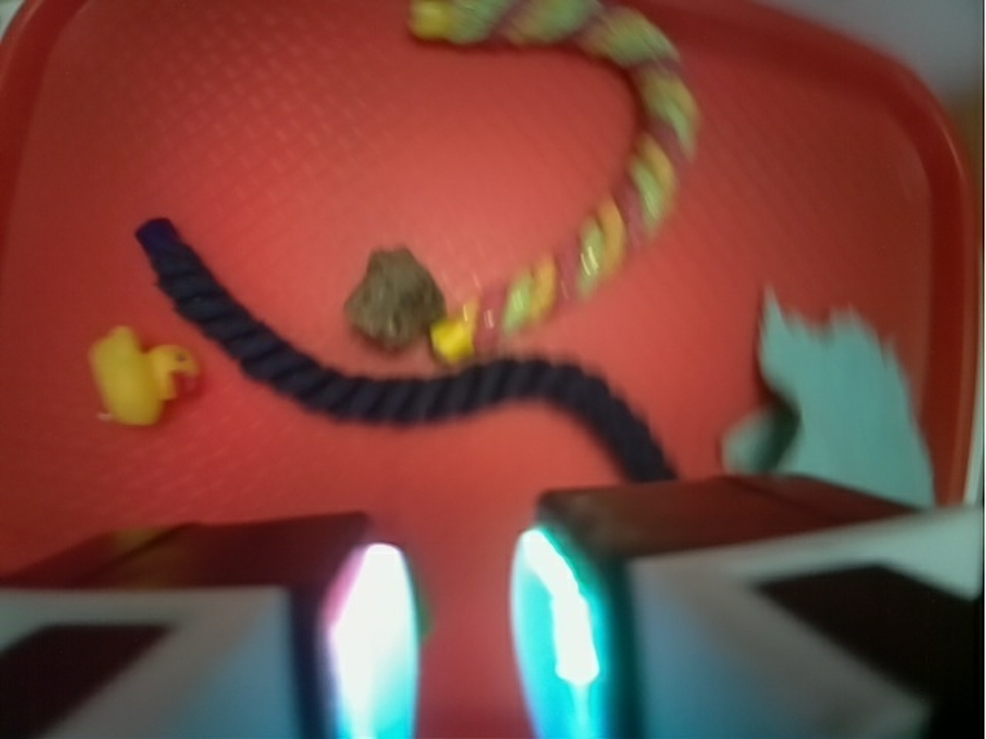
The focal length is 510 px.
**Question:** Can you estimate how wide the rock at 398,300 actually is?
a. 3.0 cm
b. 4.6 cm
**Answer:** a.

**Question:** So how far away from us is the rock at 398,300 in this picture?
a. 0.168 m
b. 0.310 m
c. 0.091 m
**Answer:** a.

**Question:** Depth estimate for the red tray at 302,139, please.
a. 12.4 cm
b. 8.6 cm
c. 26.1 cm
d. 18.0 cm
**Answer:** d.

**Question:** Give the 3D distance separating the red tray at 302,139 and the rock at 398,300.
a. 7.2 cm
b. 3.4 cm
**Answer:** a.

